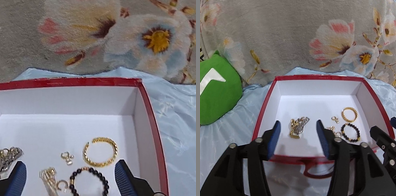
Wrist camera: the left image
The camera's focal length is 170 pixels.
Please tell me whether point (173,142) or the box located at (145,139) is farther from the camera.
Point (173,142) lies farther out.

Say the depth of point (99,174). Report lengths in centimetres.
I'd say 24.3 cm.

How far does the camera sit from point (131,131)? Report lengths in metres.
Around 0.322 m.

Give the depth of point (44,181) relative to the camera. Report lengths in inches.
It's 9.2 in away.

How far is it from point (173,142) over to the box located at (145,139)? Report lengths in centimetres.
I'd say 9.6 cm.

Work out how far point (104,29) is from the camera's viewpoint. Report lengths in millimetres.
Looks like 345 mm.

